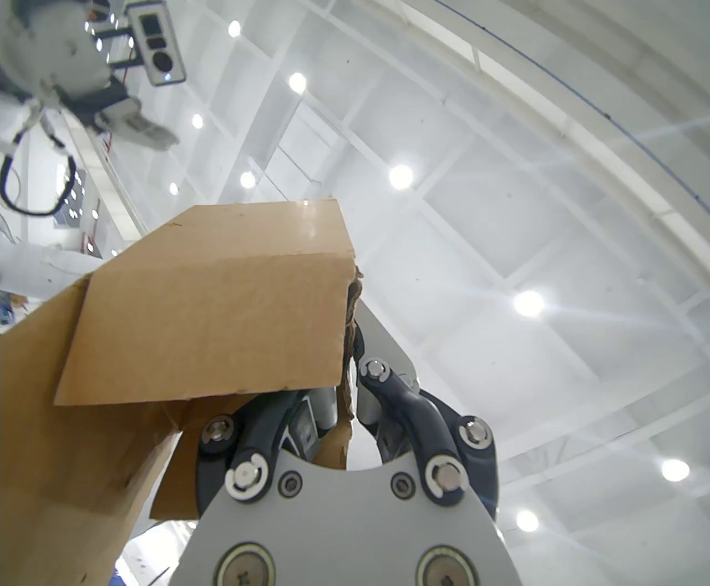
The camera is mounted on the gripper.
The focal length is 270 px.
Query: Is the carton located at <209, 321> nearer than 0.03 m to the camera or not? Write 1 for yes and 0 for no.
Result: 0
Query: Find the real distance, not the image one, between the carton located at <209, 321> and the surface at <598, 162>. Report lengths in metres. No need to be exact. Just the number.
Result: 5.5
Query: What depth would a depth sensor at the camera report for the surface at <182, 109>? Report lengths in metres. No need to be exact. Just the number.
Result: 5.5
Query: Which of these two is further from the camera: the surface at <498, 324>, the surface at <387, 392>?
Result: surface at <498, 324>
Query: Can you tell how far the surface at <598, 162> is from the camera? Report lengths in metres. No need to be exact. Just the number.
Result: 3.6
Query: The surface at <589, 390> is how far from the camera? Report lengths in metres. No need to be exact. Just the number.
Result: 3.2
Query: Nearer to camera: the surface at <528, 523>, or the surface at <589, 176>?
Result: surface at <528, 523>
